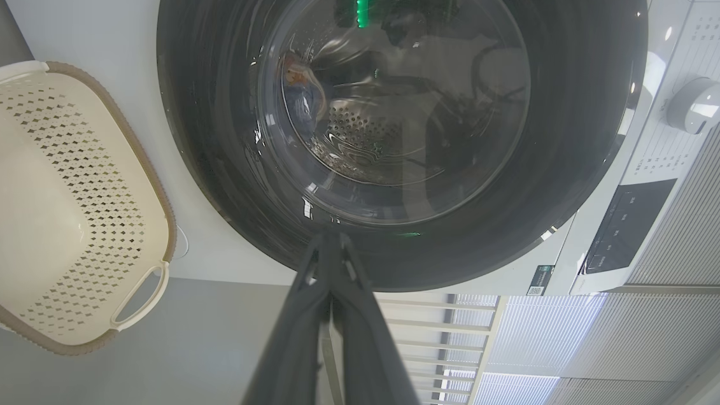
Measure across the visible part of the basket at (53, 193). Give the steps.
Actual size ~ 29.6 cm
Edges: (53, 62), (53, 351)
Size in the image = 351 - 62 = 289 px
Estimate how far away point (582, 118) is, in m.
0.280
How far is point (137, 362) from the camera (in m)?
0.543
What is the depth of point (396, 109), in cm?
36.5
